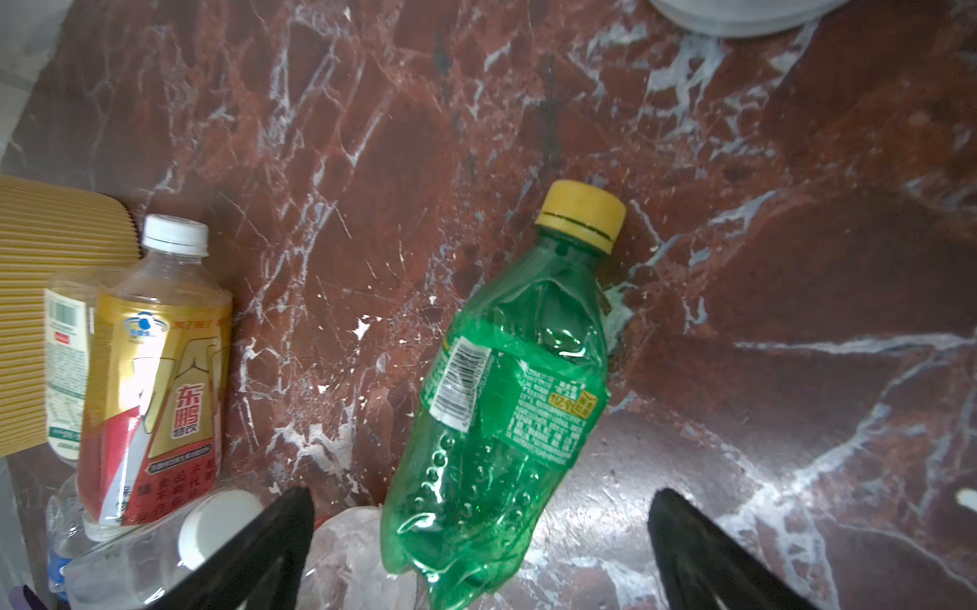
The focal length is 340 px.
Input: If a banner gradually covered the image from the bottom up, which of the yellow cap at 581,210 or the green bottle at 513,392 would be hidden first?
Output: the green bottle
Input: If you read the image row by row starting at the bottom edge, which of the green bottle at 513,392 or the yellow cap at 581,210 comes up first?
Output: the green bottle
